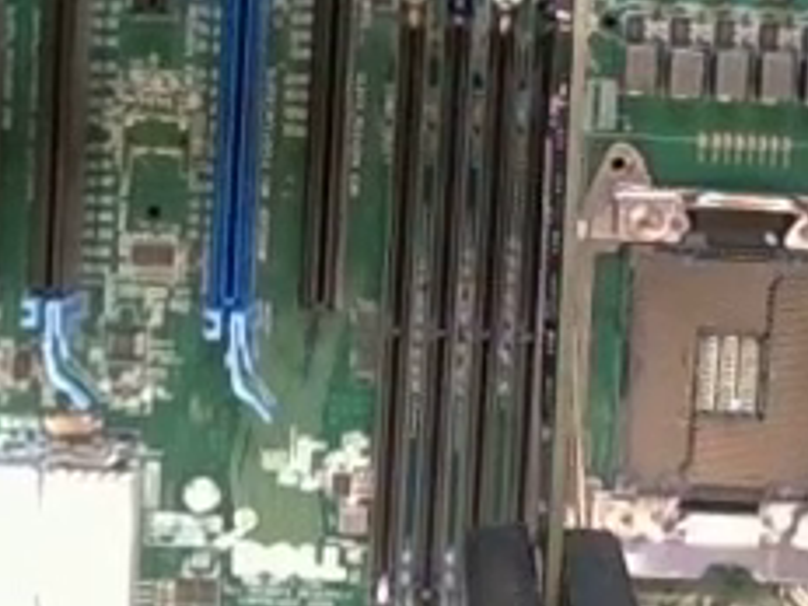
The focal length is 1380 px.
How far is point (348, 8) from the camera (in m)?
0.308
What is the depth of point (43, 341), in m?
0.311
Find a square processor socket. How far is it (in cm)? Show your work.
Pixel: (729, 334)
Edge pixels: (726, 491), (736, 260)
Size in pixels = √((736 − 726)² + (491 − 260)²) = 231 px
True size ≈ 5.4 cm
Depth = focal length × true size ÷ size in pixels = 1380 × 5.4 ÷ 231 = 32.3 cm
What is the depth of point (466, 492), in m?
0.316
